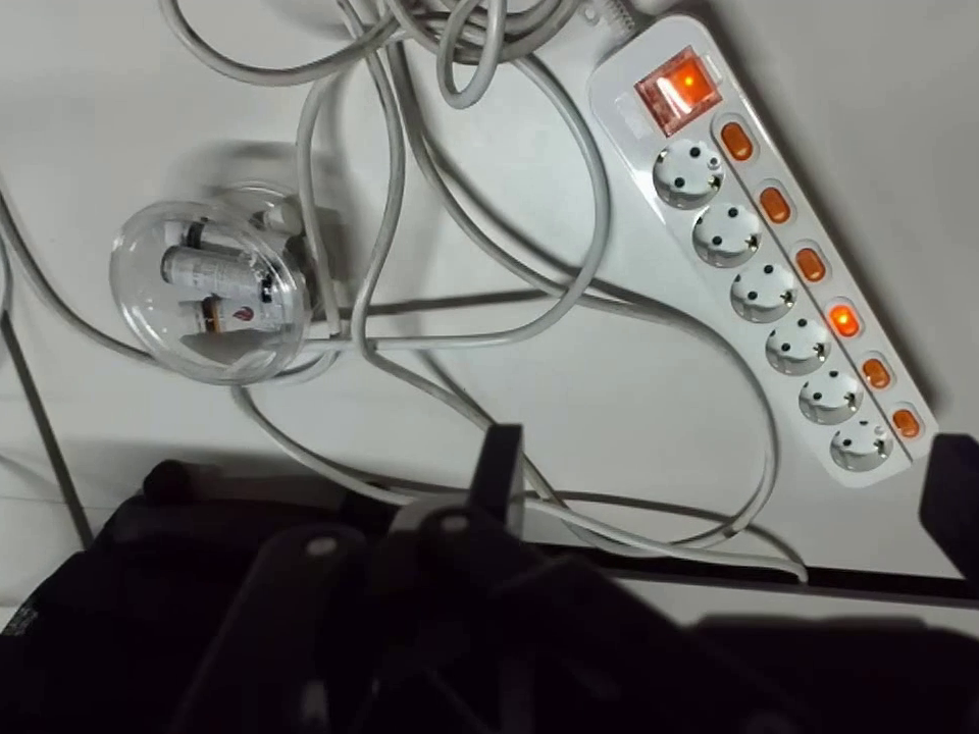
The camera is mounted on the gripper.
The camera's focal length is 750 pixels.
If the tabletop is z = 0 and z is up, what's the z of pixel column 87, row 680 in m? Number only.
0.150
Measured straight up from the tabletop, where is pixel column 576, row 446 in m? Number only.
0.000
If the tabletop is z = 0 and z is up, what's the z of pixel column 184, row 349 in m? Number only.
0.054
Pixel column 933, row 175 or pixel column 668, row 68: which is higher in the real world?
pixel column 668, row 68
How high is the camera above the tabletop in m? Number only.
0.460
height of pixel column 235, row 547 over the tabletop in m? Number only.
0.062
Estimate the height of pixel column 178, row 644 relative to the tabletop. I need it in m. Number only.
0.128
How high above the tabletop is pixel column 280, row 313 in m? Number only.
0.055
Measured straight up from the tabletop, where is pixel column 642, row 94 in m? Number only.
0.039
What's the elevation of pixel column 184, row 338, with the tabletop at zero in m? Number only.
0.053
